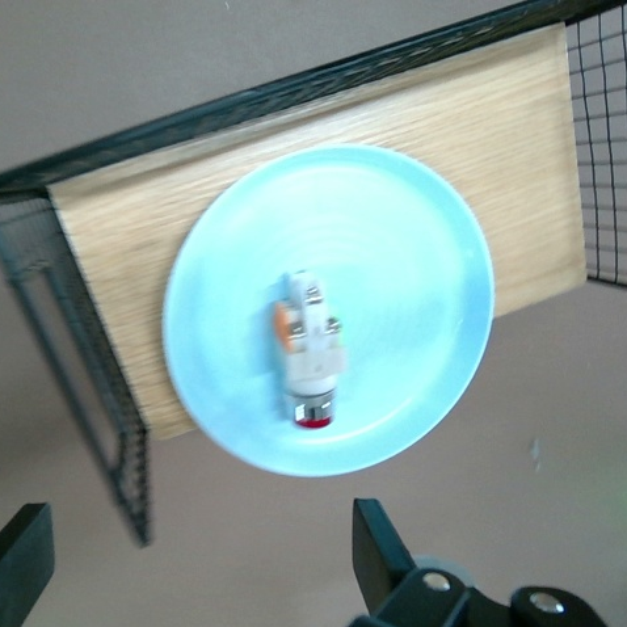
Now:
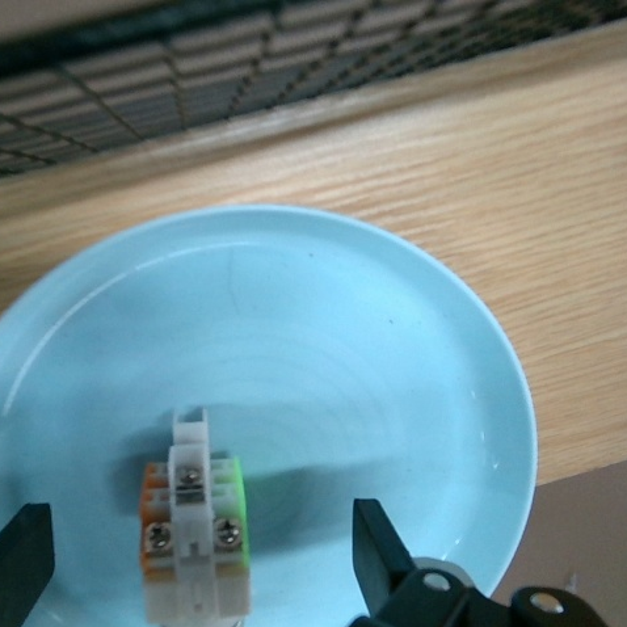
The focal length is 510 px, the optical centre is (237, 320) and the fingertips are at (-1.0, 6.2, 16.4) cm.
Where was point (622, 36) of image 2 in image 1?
[521, 43]
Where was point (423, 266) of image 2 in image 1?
[424, 177]
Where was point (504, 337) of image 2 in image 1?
[472, 217]
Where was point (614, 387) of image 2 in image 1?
[537, 251]
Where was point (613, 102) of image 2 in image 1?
[520, 80]
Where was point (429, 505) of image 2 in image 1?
[434, 328]
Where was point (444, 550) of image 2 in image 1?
[444, 355]
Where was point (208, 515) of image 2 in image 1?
[324, 310]
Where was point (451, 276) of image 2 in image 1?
[440, 181]
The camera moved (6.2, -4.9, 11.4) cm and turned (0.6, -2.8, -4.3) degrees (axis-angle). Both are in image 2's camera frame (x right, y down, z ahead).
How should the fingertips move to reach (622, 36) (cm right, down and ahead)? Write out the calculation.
Match in image 1: (521, 43)
Lens distortion: too large to triangulate
Depth by eye: about 15.0 cm
Right of the camera = (x - centre x) * depth / focal length = (622 - 237) * 15.0 / 510 = 11.3 cm
Down from the camera = (y - centre y) * depth / focal length = (36 - 320) * 15.0 / 510 = -8.4 cm
From the fingertips = (right, down, depth) - fingertips = (11.3, -8.4, 15.0) - (-1.0, 6.2, 16.4) = (12.3, -14.6, -1.4) cm
Between the fingers? no
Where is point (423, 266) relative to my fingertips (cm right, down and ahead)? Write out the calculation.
Match in image 1: (424, 177)
Lens distortion: small
Without the rotation = (424, 177) rotated by (-0.6, 2.8, 4.3) degrees = (462, 196)
Disparity in y = 196 - 266 = -70 px
Pixels from centre = 196 - 320 = -124 px
Depth = (focal length * move down - pixels from centre * move ahead) / disparity = (510 * (-4.9) - (-124) * 11.4) / (-70) = (-2499 - (-1413.6)) / (-70) = -1085.4 / (-70) = 15.5 cm
Right of the camera = (x - centre x) * depth / focal length = (423 - 237) * 15.5 / 510 = 5.7 cm
Down from the camera = (y - centre y) * depth / focal length = (266 - 320) * 15.5 / 510 = -1.6 cm
From the fingertips = (right, down, depth) - fingertips = (5.7, -1.6, 15.5) - (-1.0, 6.2, 16.4) = (6.7, -7.8, -0.9) cm
Between the fingers? no
